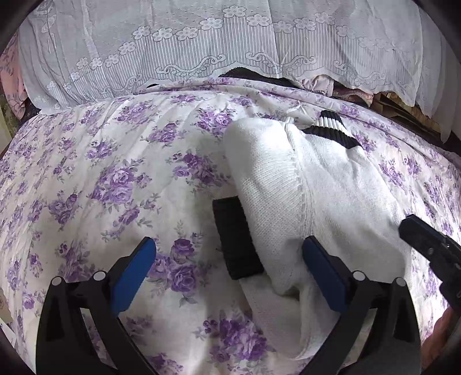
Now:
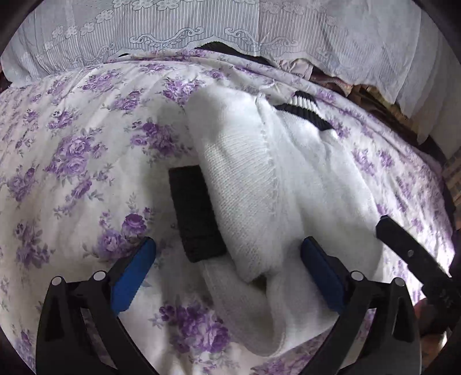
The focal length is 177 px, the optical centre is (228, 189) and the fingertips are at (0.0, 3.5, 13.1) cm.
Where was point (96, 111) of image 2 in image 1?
[135, 143]
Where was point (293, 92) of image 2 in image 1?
[318, 112]
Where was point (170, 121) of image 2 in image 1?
[207, 152]
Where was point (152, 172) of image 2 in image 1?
[197, 201]
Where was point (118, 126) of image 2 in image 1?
[159, 158]
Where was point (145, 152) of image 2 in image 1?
[188, 182]
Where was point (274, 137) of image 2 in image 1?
[303, 162]
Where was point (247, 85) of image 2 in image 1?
[275, 110]
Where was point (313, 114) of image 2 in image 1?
[339, 133]
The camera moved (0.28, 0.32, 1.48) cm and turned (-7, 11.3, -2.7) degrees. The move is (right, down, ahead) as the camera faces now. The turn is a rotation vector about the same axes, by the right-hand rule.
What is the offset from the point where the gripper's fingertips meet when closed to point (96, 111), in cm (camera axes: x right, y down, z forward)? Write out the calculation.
In image 1: (135, 143)
Lens distortion: too large to triangulate
Estimated depth ≈ 15.4 cm
Right of the camera ≈ -15.9 cm
Down from the camera ≈ -9.4 cm
From the fingertips = (right, down, depth) - fingertips = (-15.9, -9.4, 15.4) - (0.0, 3.5, 13.1) = (-15.9, -12.9, 2.3) cm
Between the fingers? no
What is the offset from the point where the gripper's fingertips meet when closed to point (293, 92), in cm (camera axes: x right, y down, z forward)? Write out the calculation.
In image 1: (318, 112)
Lens distortion: too large to triangulate
Estimated depth ≈ 26.2 cm
Right of the camera ≈ 11.4 cm
Down from the camera ≈ -17.1 cm
From the fingertips = (right, down, depth) - fingertips = (11.4, -17.1, 26.2) - (0.0, 3.5, 13.1) = (11.4, -20.6, 13.1) cm
Between the fingers? no
